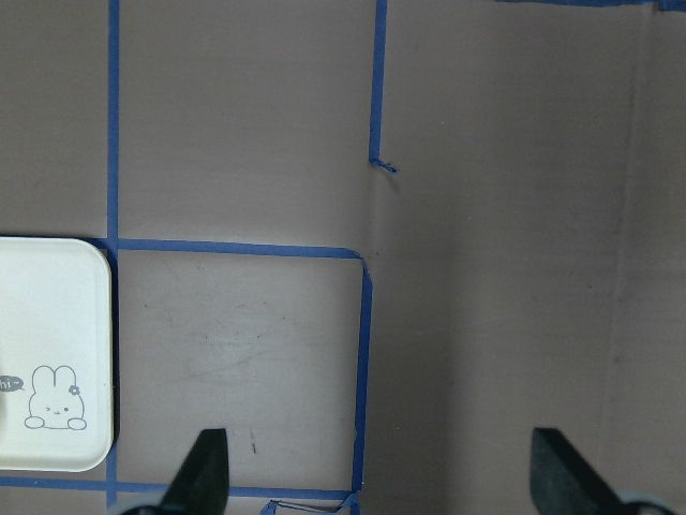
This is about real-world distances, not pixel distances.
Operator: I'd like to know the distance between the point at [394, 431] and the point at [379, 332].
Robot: 10.0 centimetres.
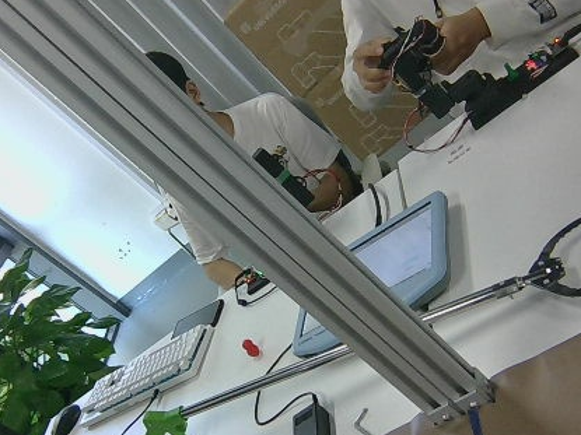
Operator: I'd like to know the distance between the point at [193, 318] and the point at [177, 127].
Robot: 102.4 centimetres.
